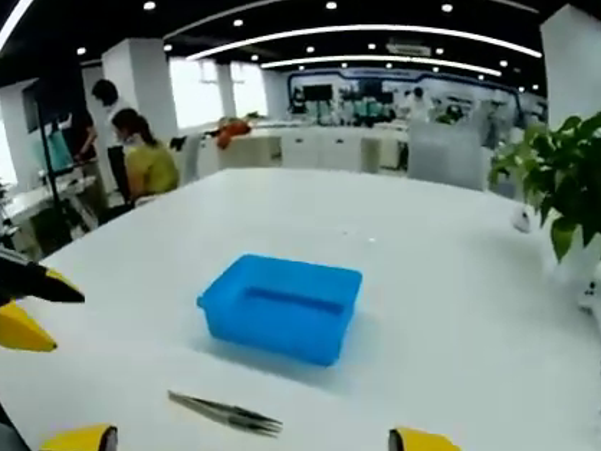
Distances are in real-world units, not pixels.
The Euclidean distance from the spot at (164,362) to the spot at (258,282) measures 0.17 m.
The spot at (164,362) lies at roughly 0.29 m from the camera.
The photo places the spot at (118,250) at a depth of 0.58 m.
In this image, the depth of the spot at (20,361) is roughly 0.26 m.
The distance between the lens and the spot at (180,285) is 0.44 m.
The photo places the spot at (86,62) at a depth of 3.41 m.
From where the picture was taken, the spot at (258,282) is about 0.41 m away.
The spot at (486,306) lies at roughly 0.38 m from the camera.
